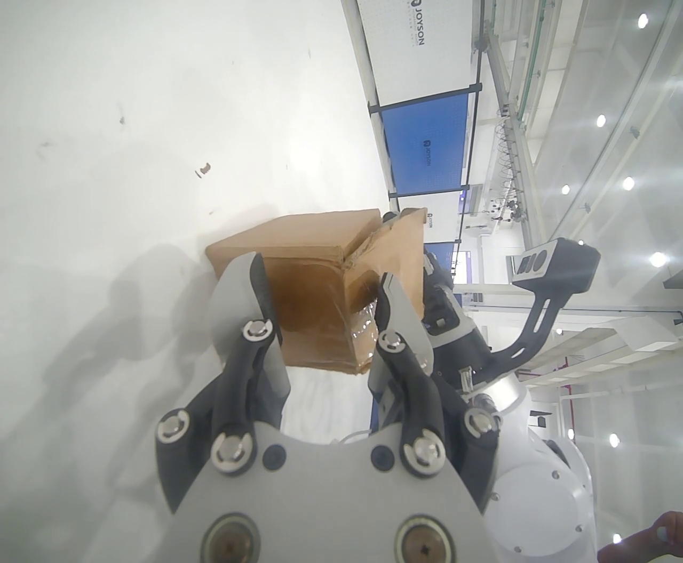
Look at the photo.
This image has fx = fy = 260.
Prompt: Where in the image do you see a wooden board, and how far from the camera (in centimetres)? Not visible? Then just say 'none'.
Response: none

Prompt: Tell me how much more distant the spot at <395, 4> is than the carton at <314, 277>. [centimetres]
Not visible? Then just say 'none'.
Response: I'd say 198 cm.

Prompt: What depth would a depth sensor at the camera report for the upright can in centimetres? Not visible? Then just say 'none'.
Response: none

